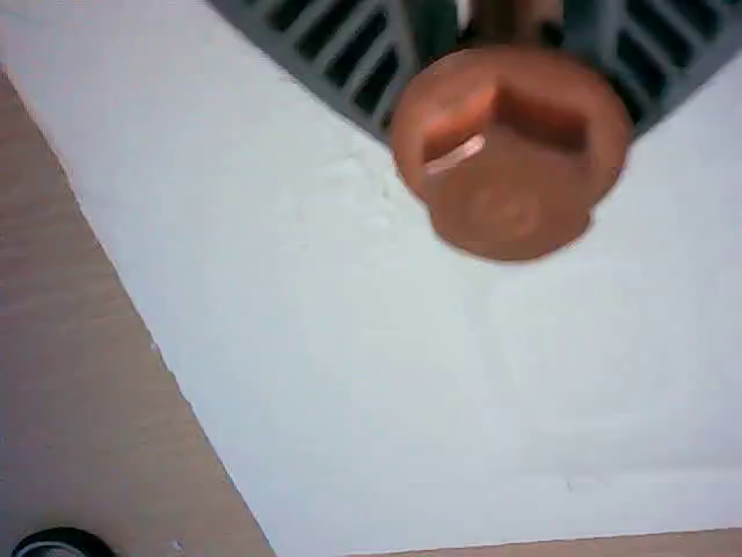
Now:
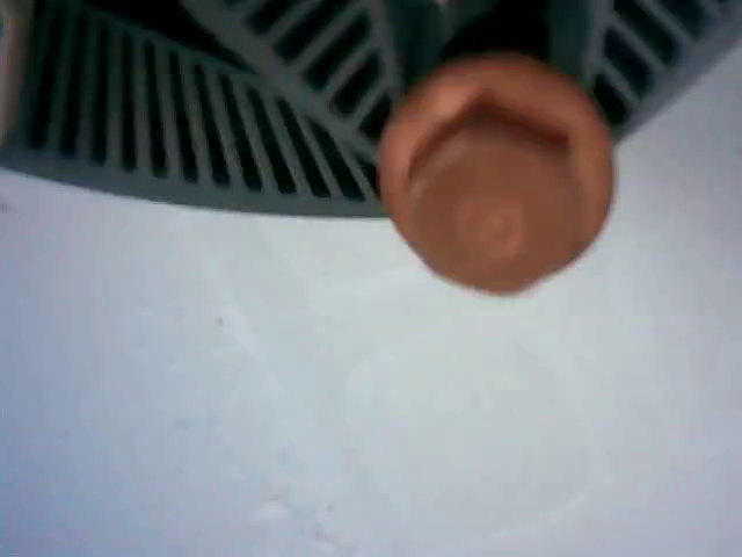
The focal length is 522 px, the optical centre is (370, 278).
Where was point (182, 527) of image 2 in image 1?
out of view
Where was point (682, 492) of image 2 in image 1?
out of view
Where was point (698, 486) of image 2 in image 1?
out of view
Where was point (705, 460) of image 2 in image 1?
out of view
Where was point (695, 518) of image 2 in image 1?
out of view
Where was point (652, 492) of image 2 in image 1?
out of view
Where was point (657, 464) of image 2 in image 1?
out of view
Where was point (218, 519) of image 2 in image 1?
out of view
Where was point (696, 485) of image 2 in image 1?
out of view
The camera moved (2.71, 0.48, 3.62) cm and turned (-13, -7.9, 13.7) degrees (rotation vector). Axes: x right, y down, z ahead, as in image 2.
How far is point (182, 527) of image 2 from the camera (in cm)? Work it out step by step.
Match in image 1: out of view, so can't triangulate
Estimated depth ≈ 18.8 cm
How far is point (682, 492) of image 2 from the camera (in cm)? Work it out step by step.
Match in image 1: out of view, so can't triangulate
Estimated depth ≈ 20.1 cm
